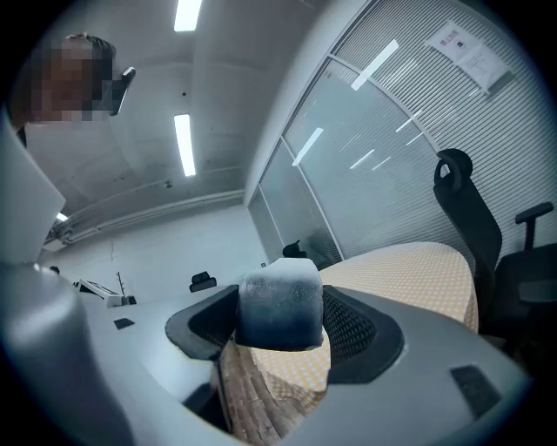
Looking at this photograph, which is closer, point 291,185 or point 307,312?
point 307,312

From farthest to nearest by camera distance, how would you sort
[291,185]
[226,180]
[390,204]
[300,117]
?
[226,180], [291,185], [300,117], [390,204]

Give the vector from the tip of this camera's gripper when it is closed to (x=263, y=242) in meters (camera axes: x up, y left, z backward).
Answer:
(-0.428, 0.365, -2.960)

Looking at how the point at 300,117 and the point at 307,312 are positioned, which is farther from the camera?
the point at 300,117

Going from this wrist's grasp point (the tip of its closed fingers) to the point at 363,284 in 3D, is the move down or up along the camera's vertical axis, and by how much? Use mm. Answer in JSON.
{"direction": "down", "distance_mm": 225}

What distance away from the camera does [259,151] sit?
2.146m

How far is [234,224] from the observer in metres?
3.293

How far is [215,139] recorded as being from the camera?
7.870 ft

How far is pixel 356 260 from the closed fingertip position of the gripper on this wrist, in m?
0.963

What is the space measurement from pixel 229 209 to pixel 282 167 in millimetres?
2179

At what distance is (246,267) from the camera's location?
9.791 feet

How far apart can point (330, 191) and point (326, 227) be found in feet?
1.288

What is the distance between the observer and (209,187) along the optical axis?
10.596 ft

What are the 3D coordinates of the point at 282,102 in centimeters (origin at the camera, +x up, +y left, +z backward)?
(155.7, -4.4, -135.6)

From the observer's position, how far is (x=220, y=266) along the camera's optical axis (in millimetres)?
2818

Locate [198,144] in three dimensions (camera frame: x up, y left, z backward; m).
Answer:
(1.671, 1.713, -2.312)

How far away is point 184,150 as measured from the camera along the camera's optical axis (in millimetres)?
1576

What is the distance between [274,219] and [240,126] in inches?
83.01

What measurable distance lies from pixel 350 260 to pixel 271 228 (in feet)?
5.663

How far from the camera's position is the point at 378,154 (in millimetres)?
755

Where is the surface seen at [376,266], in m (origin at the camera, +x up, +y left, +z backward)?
(-0.239, -0.521, -0.589)

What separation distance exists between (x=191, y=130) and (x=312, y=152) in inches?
95.72

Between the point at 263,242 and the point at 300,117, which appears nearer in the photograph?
the point at 300,117

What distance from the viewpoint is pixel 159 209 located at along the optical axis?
221.4 centimetres

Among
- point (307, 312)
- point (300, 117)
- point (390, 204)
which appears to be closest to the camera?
point (307, 312)

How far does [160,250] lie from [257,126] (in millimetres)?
3413

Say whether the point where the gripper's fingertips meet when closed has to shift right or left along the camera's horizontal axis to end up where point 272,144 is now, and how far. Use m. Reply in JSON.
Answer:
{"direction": "left", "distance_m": 0.084}
